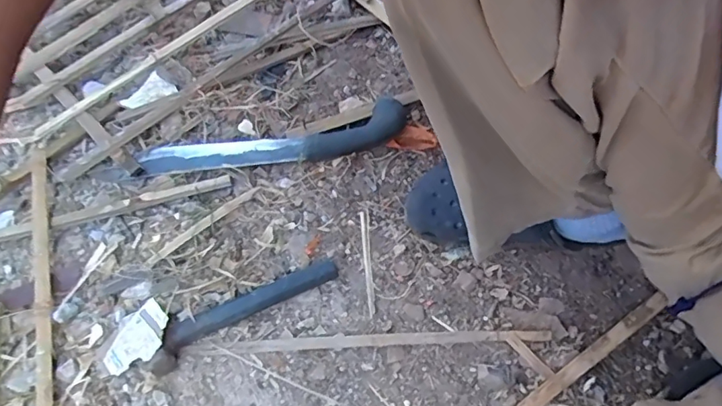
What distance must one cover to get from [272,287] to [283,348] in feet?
0.233

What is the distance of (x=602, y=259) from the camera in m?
0.621

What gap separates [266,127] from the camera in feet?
2.403

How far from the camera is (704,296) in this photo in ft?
1.398

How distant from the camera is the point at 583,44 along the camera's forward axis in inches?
8.90

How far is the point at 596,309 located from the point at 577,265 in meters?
0.054

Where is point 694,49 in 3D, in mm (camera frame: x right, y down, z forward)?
(155, -71, 243)

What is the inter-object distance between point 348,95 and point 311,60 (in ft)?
0.303

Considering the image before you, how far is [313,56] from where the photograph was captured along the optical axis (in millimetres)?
786

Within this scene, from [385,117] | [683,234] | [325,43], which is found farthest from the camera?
[325,43]

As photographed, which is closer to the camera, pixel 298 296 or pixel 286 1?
pixel 298 296

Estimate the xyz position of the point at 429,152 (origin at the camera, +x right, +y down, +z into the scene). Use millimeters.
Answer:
(91, -67, 700)

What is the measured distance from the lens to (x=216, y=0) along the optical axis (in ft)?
2.786

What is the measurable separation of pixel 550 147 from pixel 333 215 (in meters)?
0.373

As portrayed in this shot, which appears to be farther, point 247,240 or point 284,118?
point 284,118

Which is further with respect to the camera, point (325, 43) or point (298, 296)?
point (325, 43)

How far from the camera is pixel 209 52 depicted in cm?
80.8

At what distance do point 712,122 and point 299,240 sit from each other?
1.539 feet

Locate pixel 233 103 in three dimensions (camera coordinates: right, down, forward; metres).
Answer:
(-0.184, -0.144, 0.754)

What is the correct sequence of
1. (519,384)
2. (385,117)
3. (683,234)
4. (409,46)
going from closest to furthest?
(409,46) < (683,234) < (519,384) < (385,117)

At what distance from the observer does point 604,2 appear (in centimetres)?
20.8

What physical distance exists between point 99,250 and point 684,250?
64.0 cm

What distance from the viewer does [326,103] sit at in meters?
0.753
